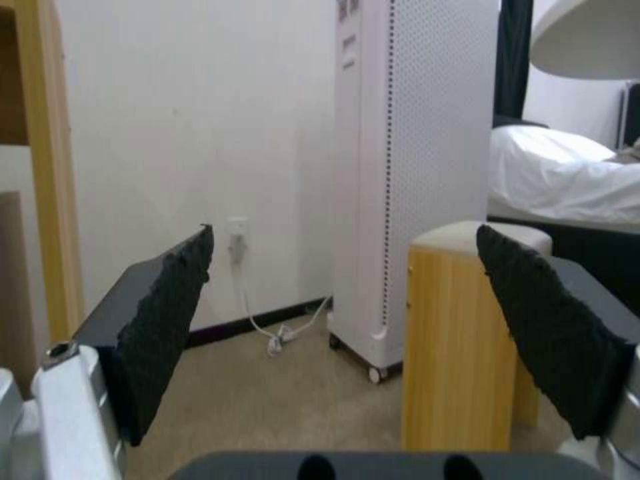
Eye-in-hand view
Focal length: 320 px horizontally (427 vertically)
Please determine how far apart point (180, 205) and point (423, 345) are. Use metres.
It's about 0.949 metres.

Tell me the distance between point (469, 353) and point (429, 38). Use metres.
That's roughly 0.731 metres.

How much depth separates point (429, 38) from point (249, 139)? Use metres.
Something like 0.337 metres.

Find the distance between point (469, 353) and the camera. Use metres.
Roughly 0.684 metres from the viewpoint.

